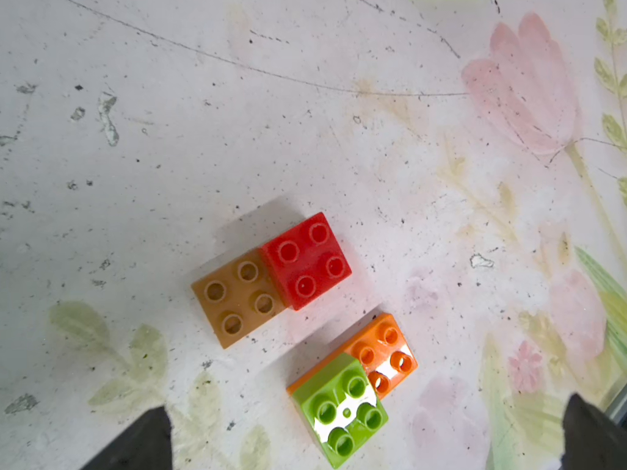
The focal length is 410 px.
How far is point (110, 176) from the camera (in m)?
0.185
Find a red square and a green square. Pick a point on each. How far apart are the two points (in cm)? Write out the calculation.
Red square: pixel (307, 263), depth ≈ 18.9 cm
Green square: pixel (339, 403), depth ≈ 18.5 cm
Offset across the image ≈ 6.0 cm
Depth offset = 18.9 − 18.5 = 0.4 cm
Total distance = √(offset across the image² + depth offset²) = √(6.0² + 0.4²) = 6.0 cm
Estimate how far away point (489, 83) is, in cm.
28.8
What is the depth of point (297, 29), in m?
0.233
